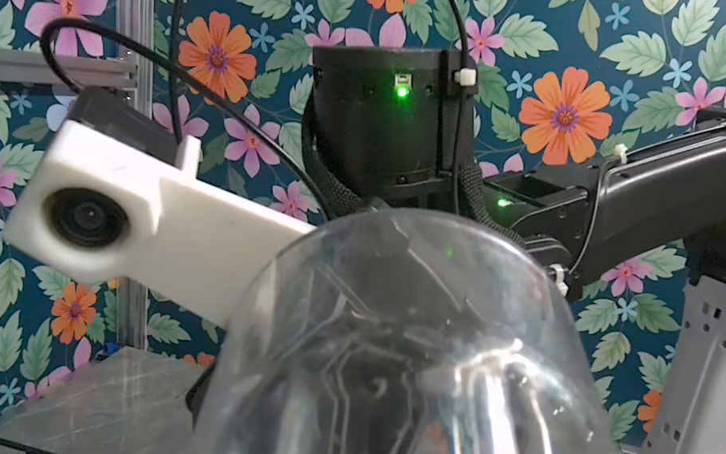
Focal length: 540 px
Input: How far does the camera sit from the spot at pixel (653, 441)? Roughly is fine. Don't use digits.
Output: Forty-three centimetres
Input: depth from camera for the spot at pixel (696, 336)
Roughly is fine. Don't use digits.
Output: Forty centimetres
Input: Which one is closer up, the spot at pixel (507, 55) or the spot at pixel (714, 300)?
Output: The spot at pixel (714, 300)
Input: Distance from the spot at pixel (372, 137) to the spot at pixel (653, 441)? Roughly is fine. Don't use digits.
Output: Thirty-eight centimetres
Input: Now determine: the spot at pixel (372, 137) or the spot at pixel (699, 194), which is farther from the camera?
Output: The spot at pixel (699, 194)
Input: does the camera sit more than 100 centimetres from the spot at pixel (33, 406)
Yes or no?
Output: No
